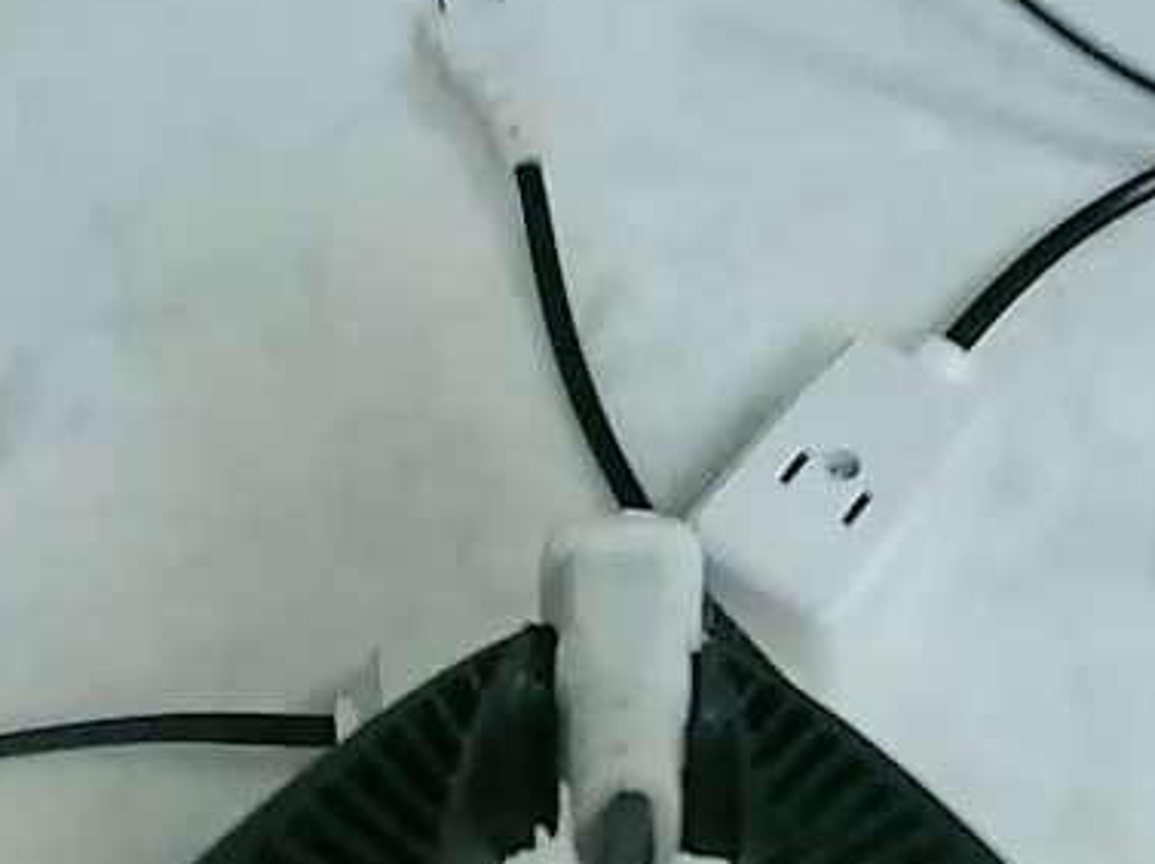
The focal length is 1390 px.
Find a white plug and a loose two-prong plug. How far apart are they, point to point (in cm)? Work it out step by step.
White plug: pixel (617, 620), depth ≈ 13.0 cm
Loose two-prong plug: pixel (476, 41), depth ≈ 30.5 cm
Difference across the image ≈ 11.3 cm
Depth difference = 30.5 - 13.0 = 17.5 cm
Total distance = sqrt(difference across the image^2 + depth difference^2) = sqrt(11.3^2 + 17.5^2) = 20.8 cm
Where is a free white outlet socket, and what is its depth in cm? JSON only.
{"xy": [853, 485], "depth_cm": 23.0}
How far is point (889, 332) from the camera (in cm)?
26.2
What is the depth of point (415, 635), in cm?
24.6
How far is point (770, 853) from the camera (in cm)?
10.3
